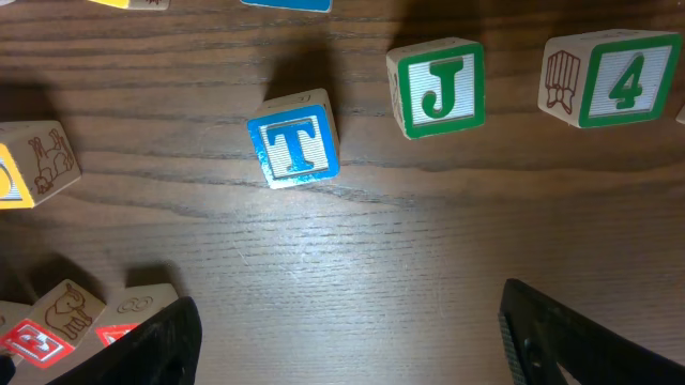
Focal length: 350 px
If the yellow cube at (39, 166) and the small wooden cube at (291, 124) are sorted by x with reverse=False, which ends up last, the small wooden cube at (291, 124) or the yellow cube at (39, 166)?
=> The small wooden cube.
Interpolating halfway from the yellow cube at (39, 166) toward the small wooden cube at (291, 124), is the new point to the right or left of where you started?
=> Right.
